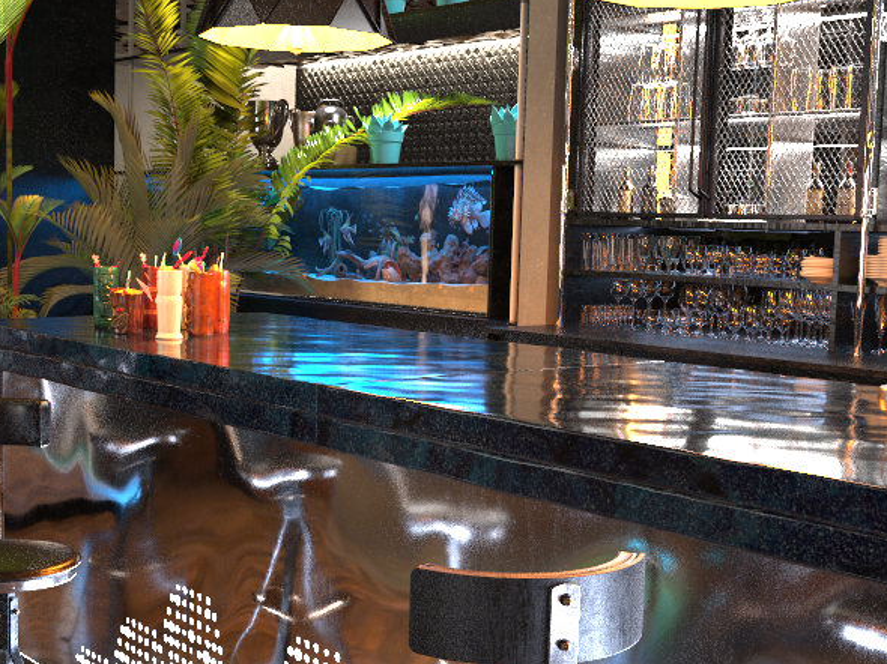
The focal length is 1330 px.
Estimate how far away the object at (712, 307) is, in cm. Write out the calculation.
Endpoints: (714, 286), (712, 335)
Real span ≈ 22.4 cm
Span in the image = √((714 - 712)² + (335 - 286)²) = 49 px
Distance = focal length × real span / span in the image = 1330 × 22.4 / 49 = 608.0 cm
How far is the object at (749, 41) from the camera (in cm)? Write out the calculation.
Endpoints: (747, 9), (747, 65)
Real span ≈ 24.4 cm
Span in the image = 65 - 9 = 56 px
Distance = focal length × real span / span in the image = 1330 × 24.4 / 56 = 579.5 cm
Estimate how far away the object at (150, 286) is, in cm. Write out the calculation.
Endpoints: (145, 257), (144, 327)
Real span ≈ 22.7 cm
Span in the image = √((145 - 144)² + (327 - 257)²) = 70 px
Distance = focal length × real span / span in the image = 1330 × 22.7 / 70 = 431.3 cm
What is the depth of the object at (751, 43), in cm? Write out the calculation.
Endpoints: (754, 19), (753, 67)
Real span ≈ 21.4 cm
Span in the image = √((754 - 753)² + (67 - 19)²) = 48 px
Distance = focal length × real span / span in the image = 1330 × 21.4 / 48 = 593.0 cm
